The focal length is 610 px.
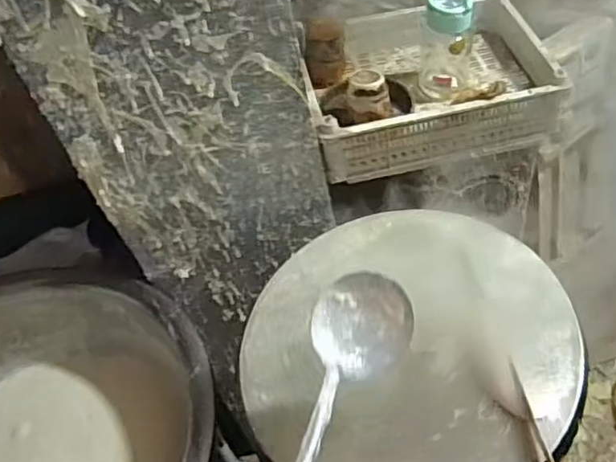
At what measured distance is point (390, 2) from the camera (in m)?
1.055

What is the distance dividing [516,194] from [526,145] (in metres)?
0.120

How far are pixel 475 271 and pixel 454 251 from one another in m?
0.035

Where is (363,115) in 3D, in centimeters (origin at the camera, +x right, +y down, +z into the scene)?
(8.4, -16.5, 86.5)

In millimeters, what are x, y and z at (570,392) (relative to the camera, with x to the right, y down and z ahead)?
(290, 177, 638)

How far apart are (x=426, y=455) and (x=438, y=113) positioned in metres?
0.445

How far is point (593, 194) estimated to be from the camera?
1383 mm

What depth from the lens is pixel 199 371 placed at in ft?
2.765

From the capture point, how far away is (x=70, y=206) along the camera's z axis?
3.778 ft

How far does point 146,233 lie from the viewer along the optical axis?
0.880 metres

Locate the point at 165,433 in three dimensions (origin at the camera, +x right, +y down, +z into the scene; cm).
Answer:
(-20.3, 30.5, 101.9)

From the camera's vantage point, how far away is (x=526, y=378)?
2.159 feet

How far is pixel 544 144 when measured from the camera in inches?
43.29

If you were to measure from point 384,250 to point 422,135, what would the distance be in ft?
0.624

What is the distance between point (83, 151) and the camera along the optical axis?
75.6cm

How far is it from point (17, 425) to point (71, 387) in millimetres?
80

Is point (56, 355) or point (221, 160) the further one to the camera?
point (56, 355)

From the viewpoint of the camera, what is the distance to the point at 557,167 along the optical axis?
115.9 centimetres

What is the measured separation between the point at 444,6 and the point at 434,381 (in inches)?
20.43
